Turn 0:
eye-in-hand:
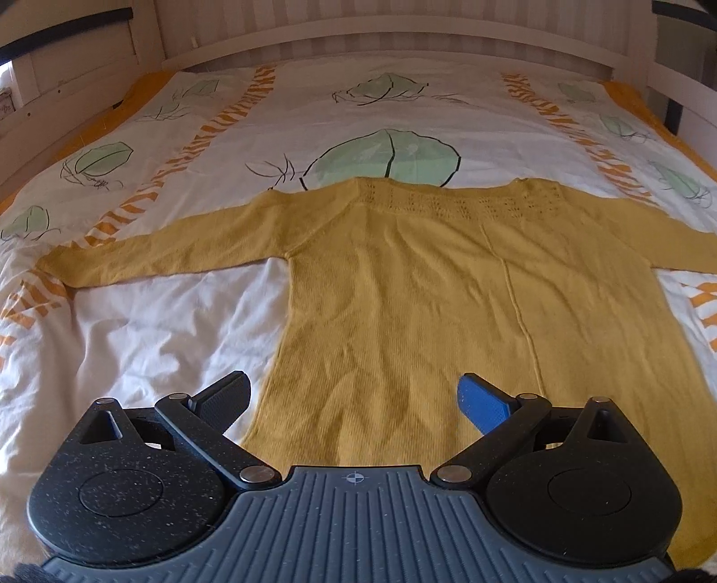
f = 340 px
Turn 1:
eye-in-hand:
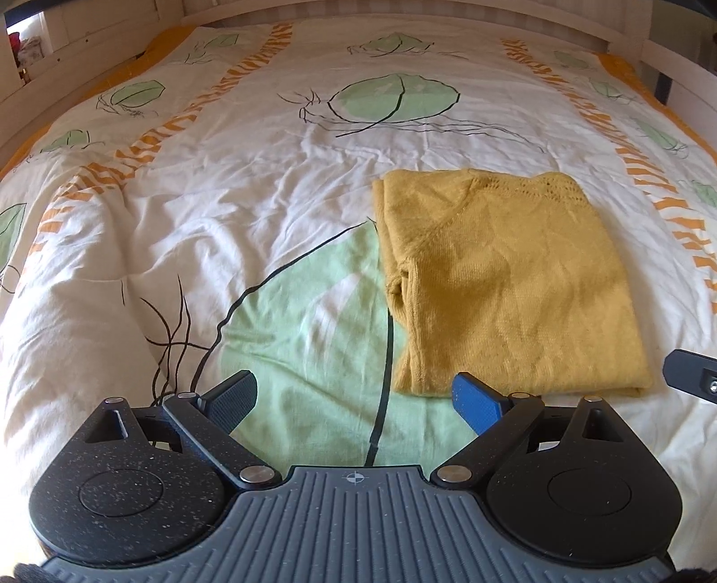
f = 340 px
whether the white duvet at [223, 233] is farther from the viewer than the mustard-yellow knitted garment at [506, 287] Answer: Yes
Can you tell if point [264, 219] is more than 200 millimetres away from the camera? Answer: Yes
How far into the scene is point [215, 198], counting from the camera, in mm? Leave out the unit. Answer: 332
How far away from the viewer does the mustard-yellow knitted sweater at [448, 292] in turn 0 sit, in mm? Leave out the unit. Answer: 279
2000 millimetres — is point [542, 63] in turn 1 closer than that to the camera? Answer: Yes
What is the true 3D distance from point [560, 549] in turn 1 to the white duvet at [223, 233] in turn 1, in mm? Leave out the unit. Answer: 310
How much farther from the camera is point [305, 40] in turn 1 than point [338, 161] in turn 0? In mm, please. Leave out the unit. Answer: 394
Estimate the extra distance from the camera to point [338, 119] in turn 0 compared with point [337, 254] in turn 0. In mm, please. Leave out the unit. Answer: 310
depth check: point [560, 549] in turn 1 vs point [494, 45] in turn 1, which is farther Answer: point [494, 45] in turn 1
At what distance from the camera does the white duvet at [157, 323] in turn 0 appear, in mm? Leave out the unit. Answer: 280
